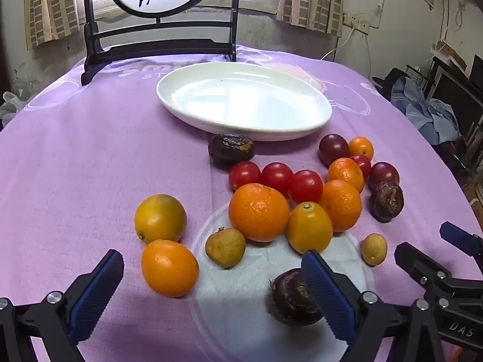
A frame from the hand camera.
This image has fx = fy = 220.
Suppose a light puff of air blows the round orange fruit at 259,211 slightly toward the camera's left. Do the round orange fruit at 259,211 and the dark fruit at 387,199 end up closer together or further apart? Further apart
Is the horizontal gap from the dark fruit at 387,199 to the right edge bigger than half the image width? No
